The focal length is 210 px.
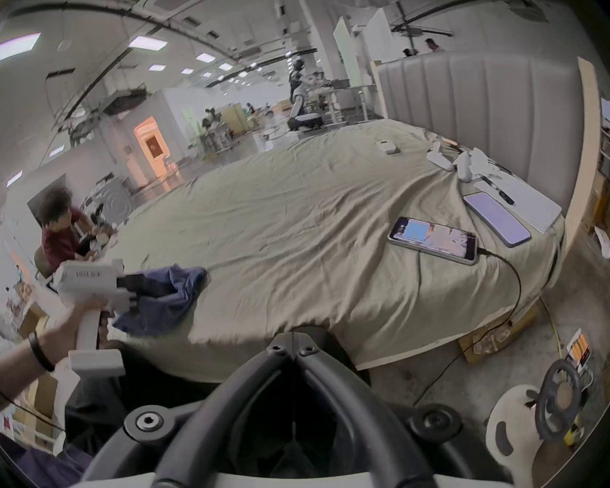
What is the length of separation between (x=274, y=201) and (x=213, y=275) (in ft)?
0.892

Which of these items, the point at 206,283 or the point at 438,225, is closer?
the point at 438,225

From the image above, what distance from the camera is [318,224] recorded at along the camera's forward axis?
42.7 cm

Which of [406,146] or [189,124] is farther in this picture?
[189,124]

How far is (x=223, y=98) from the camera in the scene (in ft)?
18.527

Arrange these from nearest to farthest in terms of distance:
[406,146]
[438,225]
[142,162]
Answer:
[438,225] → [406,146] → [142,162]

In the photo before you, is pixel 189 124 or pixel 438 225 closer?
pixel 438 225

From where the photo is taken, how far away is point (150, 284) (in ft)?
0.945

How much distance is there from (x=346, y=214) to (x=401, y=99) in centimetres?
85.7

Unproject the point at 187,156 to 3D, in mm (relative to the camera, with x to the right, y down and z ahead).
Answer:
(-3999, -3056, 6011)

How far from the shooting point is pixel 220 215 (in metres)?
0.591

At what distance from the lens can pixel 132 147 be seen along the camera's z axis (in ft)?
17.374

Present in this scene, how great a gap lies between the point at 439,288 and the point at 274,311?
23.7 cm

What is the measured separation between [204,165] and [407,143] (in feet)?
16.524

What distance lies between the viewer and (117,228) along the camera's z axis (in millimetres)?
1004

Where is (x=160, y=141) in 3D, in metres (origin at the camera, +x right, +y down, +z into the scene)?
(-5.007, -3.644, 5.553)

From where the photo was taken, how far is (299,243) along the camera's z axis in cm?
39.5

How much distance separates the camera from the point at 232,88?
553.3 cm

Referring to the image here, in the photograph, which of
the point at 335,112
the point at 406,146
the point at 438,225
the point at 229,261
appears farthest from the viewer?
the point at 335,112

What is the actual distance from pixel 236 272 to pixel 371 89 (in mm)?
4431

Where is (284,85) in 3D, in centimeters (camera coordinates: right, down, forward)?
(-61.2, -533.8, 569.4)

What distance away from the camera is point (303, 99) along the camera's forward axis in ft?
11.490

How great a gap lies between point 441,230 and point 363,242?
5.59 inches
